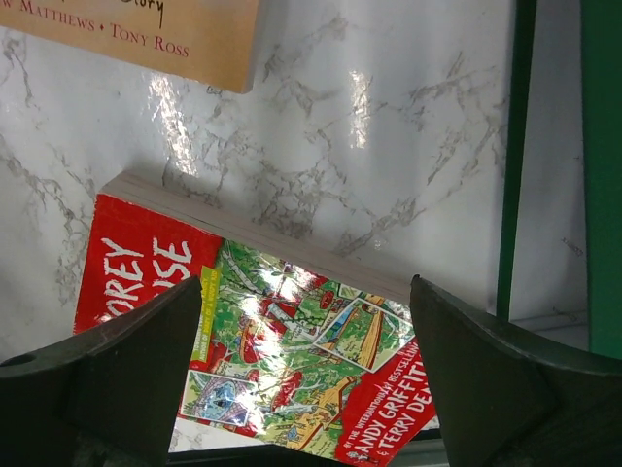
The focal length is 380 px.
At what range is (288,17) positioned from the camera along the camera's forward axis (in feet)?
0.461

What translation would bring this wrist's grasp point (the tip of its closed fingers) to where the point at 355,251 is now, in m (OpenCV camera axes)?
(0.024, -0.012, 0.038)

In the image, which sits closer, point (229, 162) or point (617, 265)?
point (617, 265)

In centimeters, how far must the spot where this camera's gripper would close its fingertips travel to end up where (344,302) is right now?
3.2

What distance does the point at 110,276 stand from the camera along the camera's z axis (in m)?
0.167

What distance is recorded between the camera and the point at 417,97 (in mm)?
154

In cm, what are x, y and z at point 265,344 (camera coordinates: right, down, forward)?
(-2.2, 5.5, 18.9)

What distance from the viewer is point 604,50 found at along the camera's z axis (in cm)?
10.8

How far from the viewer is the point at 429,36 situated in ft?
0.471

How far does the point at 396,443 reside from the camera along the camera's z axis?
22.8cm

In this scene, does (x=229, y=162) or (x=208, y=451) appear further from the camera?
(x=208, y=451)

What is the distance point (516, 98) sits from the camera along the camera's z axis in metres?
0.153

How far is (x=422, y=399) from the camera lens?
0.207 meters

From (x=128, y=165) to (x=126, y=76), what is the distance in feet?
0.122

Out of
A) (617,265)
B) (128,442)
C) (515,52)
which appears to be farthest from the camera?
(515,52)

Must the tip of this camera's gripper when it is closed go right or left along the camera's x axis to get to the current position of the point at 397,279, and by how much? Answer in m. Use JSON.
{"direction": "right", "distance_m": 0.047}

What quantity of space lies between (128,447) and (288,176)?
11.5cm

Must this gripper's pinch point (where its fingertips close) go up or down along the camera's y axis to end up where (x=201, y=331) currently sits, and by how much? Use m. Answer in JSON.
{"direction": "down", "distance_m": 0.026}

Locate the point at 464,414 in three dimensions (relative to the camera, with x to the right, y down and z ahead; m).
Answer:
(0.040, 0.046, 0.097)

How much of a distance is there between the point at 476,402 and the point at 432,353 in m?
0.030

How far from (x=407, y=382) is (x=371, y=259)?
0.070 meters

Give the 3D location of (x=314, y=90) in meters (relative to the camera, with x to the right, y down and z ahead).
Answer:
(0.002, -0.058, 0.152)

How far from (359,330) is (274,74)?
0.393 feet

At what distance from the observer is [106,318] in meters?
0.179

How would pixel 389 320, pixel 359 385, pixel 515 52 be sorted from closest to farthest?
pixel 515 52, pixel 389 320, pixel 359 385

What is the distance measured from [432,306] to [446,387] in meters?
0.024

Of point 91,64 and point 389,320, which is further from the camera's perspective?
point 389,320
